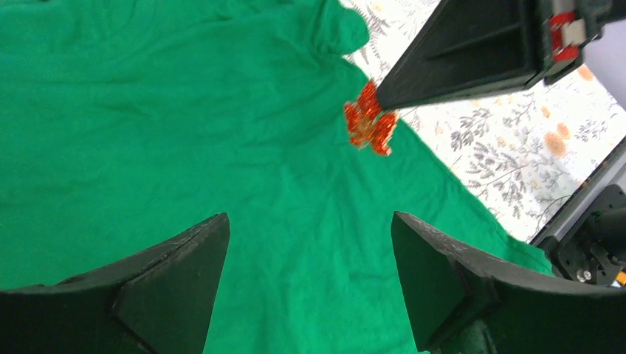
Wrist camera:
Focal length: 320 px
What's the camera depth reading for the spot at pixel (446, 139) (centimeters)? The camera is 38.2 cm from the spot at pixel (446, 139).
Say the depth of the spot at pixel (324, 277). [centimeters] Estimated at 26.9 cm.
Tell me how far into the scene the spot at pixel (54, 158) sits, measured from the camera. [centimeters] Its depth is about 23.0 cm.
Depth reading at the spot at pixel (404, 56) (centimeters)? It's about 18.0 cm away.
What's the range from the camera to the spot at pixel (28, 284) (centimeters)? The camera is 20.2 cm from the spot at pixel (28, 284).
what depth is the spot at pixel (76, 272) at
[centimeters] Depth: 21.3 cm.
